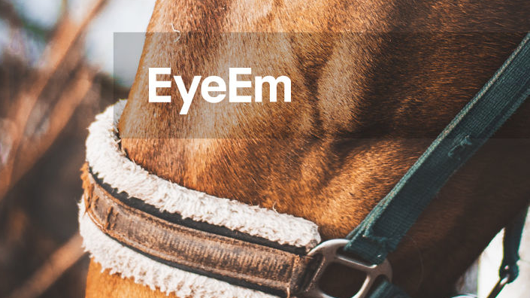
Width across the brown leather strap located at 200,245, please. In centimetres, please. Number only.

3

